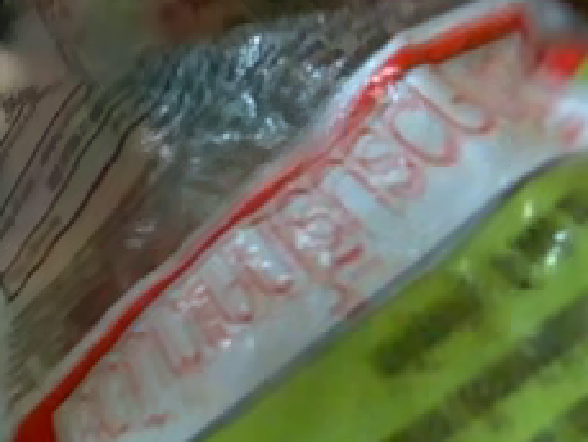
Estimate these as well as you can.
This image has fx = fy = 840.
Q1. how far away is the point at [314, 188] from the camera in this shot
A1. Approximately 0.087 meters.

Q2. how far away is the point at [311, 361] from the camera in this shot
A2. Approximately 0.081 meters.

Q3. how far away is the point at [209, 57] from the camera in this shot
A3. Approximately 0.095 meters.

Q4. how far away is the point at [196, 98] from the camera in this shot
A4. Approximately 0.094 meters.

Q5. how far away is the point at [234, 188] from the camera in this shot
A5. Approximately 0.088 meters.

